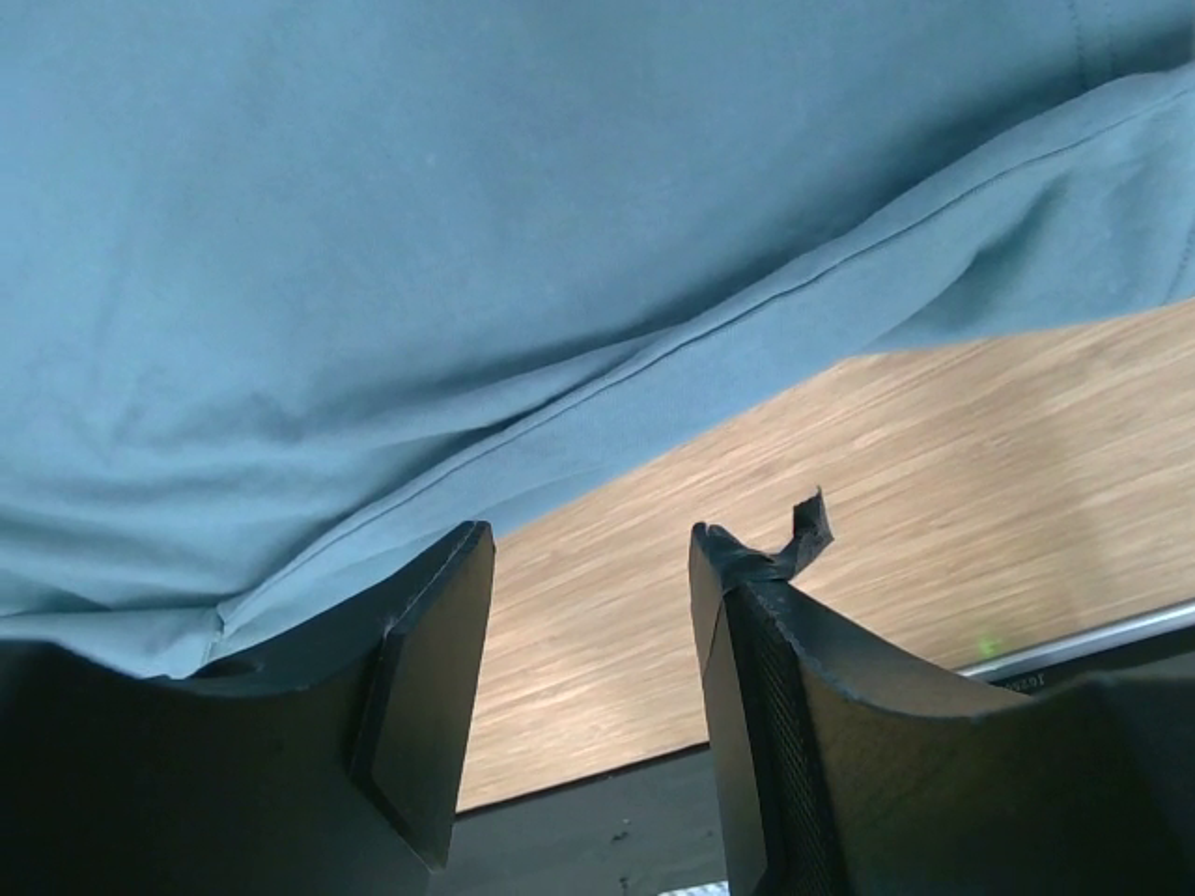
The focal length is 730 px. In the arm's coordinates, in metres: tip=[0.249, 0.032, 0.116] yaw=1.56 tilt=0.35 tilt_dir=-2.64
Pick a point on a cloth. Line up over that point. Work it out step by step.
Cloth: pixel (366, 275)
Going straight down, the gripper lands at: (647, 337)
Offset right in the image: about -0.094 m
Offset up in the image: about 0.013 m
Image right, in the arm's axes = (cos(yaw), sin(yaw)) = (cos(1.56), sin(1.56)) = (0.011, 1.000)
Image up, in the arm's axes = (-sin(yaw), cos(yaw)) = (-1.000, 0.011)
Move = offset right * image right + offset up * image up = -0.094 * (0.011, 1.000) + 0.013 * (-1.000, 0.011) = (-0.014, -0.094) m
Goal = tip + move = (0.249, 0.032) + (-0.014, -0.094) = (0.235, -0.062) m
Distance to move = sqrt((-0.014)^2 + (-0.094)^2) = 0.095 m
Lined up before the move (within 0.02 m)? 0.095 >= 0.02, so no
